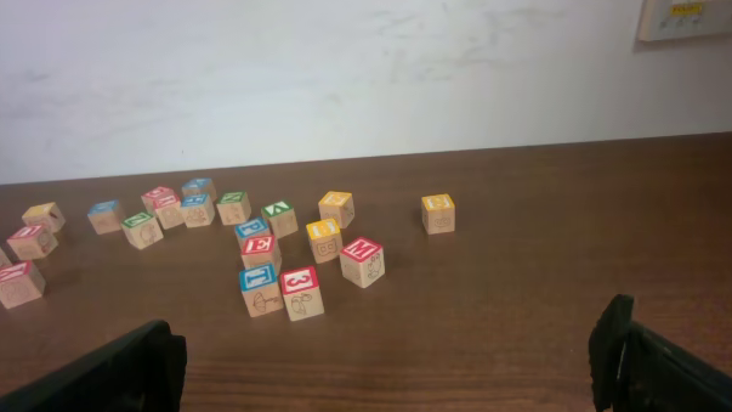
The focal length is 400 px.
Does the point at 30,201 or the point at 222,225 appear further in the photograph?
the point at 30,201

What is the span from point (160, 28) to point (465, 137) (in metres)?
0.47

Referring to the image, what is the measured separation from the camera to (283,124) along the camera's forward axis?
610 mm

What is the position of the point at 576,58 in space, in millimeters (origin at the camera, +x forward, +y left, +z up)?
(534, -289, 202)

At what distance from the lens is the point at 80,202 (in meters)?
0.59

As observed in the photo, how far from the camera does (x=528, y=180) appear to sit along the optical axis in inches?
20.21

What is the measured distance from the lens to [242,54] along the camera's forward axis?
559mm

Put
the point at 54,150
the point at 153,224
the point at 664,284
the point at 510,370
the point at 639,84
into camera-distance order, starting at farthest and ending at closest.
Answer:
1. the point at 54,150
2. the point at 639,84
3. the point at 153,224
4. the point at 664,284
5. the point at 510,370

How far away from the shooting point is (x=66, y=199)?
1.991 feet

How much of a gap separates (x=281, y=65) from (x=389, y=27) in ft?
0.53

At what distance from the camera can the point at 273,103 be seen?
0.59m

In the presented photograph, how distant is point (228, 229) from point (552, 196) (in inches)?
15.61

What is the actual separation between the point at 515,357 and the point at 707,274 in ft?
0.66

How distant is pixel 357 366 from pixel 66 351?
0.25m

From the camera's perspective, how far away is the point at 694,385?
0.07 meters

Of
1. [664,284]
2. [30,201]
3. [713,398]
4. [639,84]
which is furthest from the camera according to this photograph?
[30,201]

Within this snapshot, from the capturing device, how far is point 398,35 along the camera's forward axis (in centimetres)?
53.4

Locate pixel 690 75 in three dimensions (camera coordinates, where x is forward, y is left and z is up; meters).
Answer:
(0.535, -0.449, 0.180)

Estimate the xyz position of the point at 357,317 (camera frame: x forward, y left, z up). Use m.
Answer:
(0.338, 0.007, -0.095)

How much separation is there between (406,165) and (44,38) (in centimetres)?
55.9

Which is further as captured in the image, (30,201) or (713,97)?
(30,201)

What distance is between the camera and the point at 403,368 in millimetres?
289
